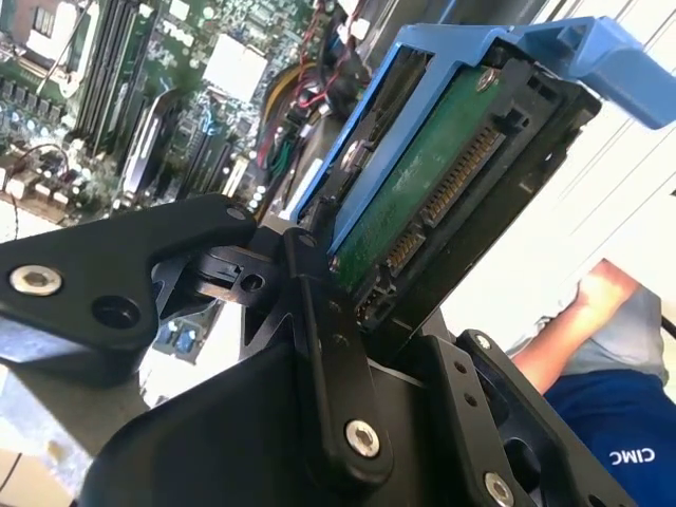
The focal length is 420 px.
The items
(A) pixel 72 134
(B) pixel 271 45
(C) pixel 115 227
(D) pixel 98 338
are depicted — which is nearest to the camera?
(D) pixel 98 338

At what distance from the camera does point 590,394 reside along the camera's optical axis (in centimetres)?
86.1

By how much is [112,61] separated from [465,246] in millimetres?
393

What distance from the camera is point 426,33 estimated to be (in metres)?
0.138

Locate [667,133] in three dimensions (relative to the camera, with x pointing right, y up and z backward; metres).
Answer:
(0.338, 0.120, -0.422)

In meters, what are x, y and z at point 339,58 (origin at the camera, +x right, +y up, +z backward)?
(0.003, 0.151, -0.326)

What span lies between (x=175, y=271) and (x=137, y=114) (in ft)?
1.177

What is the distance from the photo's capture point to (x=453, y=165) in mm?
95

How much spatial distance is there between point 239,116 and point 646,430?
0.836m

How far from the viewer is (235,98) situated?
15.31 inches

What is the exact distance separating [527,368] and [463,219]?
804 millimetres

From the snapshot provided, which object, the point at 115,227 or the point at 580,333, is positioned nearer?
the point at 115,227

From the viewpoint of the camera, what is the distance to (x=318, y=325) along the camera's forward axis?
8.5cm

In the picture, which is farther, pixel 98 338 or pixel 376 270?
pixel 376 270

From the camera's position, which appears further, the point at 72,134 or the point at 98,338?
the point at 72,134

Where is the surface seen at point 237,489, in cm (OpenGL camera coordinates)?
(-1.4, -3.3, -5.8)

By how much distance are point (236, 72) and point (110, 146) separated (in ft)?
0.486

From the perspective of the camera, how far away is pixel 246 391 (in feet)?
0.240

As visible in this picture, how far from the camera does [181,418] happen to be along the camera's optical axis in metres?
0.063

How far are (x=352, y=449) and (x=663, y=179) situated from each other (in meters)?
0.534

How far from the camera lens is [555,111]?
8.5cm

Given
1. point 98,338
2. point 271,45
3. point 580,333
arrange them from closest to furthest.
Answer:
point 98,338 < point 271,45 < point 580,333

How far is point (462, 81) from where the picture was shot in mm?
103
